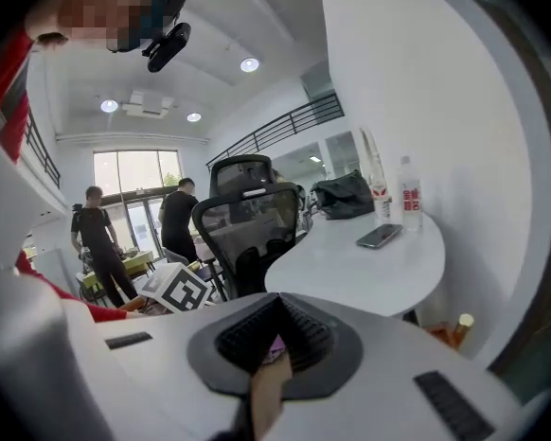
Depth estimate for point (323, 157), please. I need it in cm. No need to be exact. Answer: 339
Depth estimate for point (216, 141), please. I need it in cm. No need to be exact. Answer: 509
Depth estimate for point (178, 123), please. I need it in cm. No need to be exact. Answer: 414
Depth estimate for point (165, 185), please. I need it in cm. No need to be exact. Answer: 432
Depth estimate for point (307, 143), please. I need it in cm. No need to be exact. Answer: 349
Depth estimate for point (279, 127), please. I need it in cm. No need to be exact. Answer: 376
